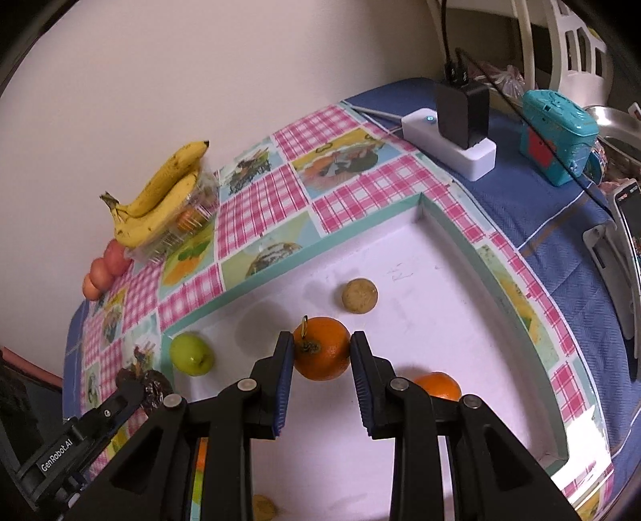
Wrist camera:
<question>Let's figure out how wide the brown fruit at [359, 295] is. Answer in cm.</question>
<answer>2.6 centimeters wide.</answer>
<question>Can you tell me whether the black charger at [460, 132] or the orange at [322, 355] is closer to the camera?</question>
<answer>It looks like the orange is nearer.</answer>
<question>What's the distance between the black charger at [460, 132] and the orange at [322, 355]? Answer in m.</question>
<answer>The distance is about 0.224 meters.</answer>
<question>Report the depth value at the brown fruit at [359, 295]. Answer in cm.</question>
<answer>Somewhere near 16.5 centimeters.</answer>
